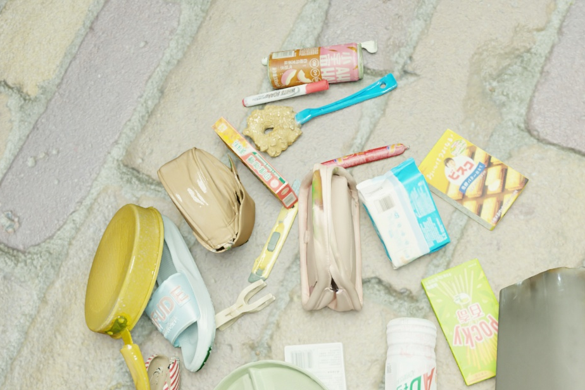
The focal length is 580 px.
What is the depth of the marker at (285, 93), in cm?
92.2
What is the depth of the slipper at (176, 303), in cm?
85.0
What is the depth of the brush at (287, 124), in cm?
91.5
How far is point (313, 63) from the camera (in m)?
0.887
